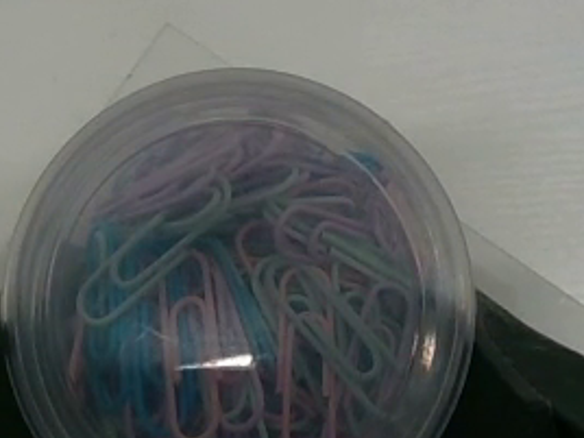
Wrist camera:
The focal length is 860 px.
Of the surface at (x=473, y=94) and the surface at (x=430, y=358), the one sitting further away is the surface at (x=473, y=94).
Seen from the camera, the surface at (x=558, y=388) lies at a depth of 0.092 m.
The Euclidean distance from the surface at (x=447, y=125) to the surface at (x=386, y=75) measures 0.027 m.
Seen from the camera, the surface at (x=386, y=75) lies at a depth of 0.291 m.
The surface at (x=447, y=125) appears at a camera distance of 0.287 m.
